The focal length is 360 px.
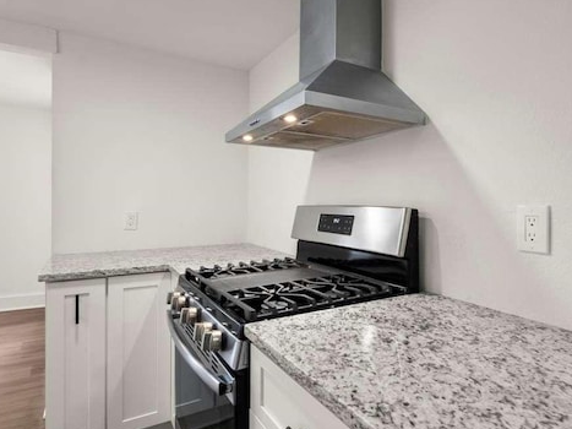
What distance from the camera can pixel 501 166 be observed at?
3.20 feet

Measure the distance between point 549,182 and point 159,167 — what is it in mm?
2180

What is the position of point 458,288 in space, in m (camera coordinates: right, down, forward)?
(0.55, 0.24, 1.10)

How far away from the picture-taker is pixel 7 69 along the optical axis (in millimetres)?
2988

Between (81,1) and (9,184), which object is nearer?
(81,1)

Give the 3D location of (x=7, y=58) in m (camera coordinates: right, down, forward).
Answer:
(-1.94, -1.10, 2.75)

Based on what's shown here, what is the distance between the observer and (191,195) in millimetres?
2543

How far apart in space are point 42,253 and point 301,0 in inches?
163

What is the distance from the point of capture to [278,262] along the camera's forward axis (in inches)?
68.8

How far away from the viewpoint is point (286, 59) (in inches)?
85.5

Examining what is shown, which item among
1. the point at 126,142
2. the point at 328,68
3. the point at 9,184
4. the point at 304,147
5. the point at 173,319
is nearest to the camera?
the point at 328,68

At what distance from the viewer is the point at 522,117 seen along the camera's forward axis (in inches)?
36.4

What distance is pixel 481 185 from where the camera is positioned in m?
1.03

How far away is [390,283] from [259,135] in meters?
0.80

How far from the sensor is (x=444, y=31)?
1157 mm

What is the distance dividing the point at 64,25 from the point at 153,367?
6.26ft

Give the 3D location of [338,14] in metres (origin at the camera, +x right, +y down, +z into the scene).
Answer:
(0.20, -0.74, 1.32)

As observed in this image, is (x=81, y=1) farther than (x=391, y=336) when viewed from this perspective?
Yes

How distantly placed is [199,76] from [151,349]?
1.76 metres

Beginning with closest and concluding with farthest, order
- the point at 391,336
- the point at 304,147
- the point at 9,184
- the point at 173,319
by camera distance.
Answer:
the point at 391,336 < the point at 173,319 < the point at 304,147 < the point at 9,184

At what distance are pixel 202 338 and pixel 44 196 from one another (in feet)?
13.4

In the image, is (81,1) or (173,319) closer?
(173,319)

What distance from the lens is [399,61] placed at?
1.33 m
